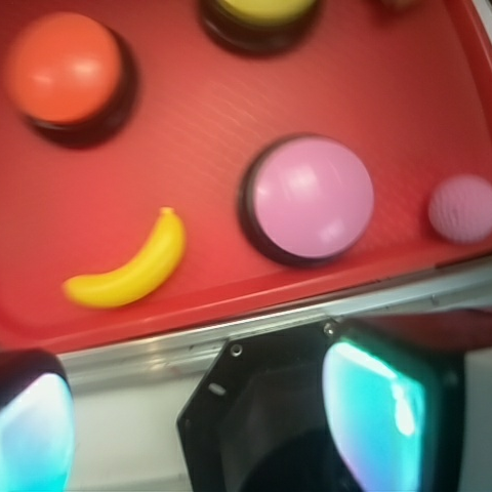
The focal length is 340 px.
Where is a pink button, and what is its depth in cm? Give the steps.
Position in the image: (311, 198)
Edge pixels: (269, 153), (356, 240)
Span in the image = √((356 - 269)² + (240 - 153)²) = 123 px
Physical span ≈ 7.4 cm
Distance from the camera = focal length × physical span / span in the image = 340 × 7.4 / 123 = 20.5 cm
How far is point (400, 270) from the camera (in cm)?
21.9
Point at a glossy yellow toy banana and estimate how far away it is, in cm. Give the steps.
Position in the image: (129, 268)
Edge pixels: (83, 305), (184, 229)
Span in the image = √((184 - 83)² + (305 - 229)²) = 126 px
Physical span ≈ 8.3 cm
Distance from the camera = focal length × physical span / span in the image = 340 × 8.3 / 126 = 22.4 cm
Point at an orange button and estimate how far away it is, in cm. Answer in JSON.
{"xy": [64, 71], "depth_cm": 19.9}
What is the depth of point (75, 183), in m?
0.23
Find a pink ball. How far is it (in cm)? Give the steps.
Position in the image: (464, 206)
Edge pixels: (463, 175), (463, 243)
Span in the image = 243 - 175 = 68 px
Physical span ≈ 4.4 cm
Distance from the camera = focal length × physical span / span in the image = 340 × 4.4 / 68 = 22.0 cm
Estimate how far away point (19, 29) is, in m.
0.24
